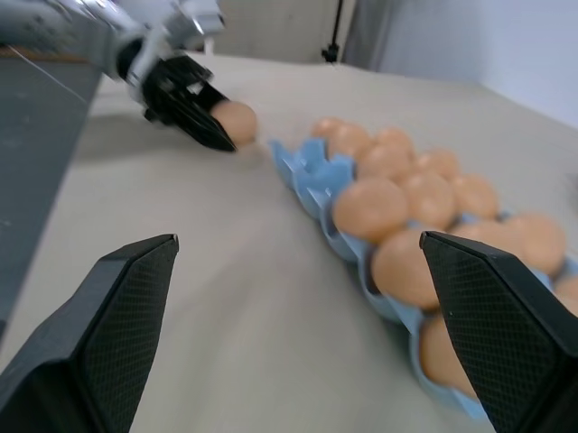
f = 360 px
Operator: Please determine how far apart pixel (398,309) and pixel (469,206) are. Report lengths in centimeters. Return JSON.
Robot: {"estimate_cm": 11.7}
Operator: So how far away from us is pixel (104,323) in this picture (centimeters)? Return JSON.
Robot: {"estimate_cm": 6.0}
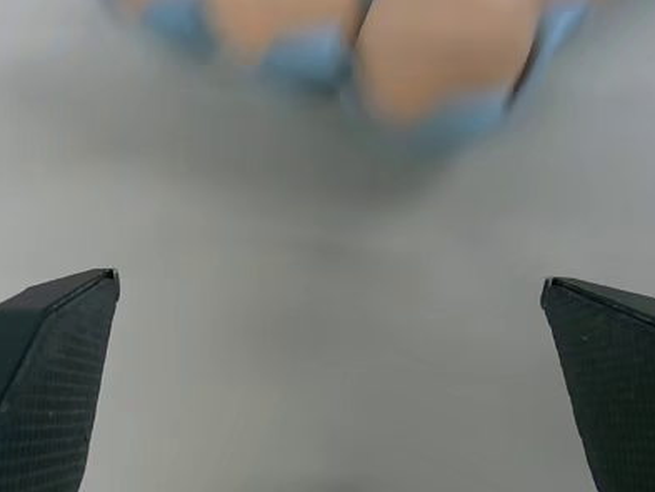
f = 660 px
Operator: Please determine how far apart pixel (310,70) and pixel (47,429) are. Report lengths in centimeters. Return JSON.
Robot: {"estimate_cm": 12.1}
Operator: So how far away from us is pixel (47,429) in this picture (centimeters)? Return JSON.
Robot: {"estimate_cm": 7.1}
